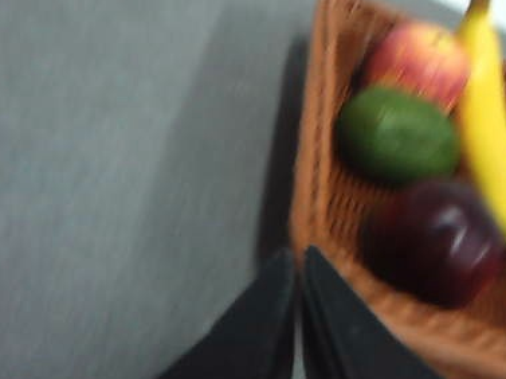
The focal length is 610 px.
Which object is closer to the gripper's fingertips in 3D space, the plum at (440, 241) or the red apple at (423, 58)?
The plum
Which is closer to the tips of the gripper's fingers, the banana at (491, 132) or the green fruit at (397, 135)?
The green fruit
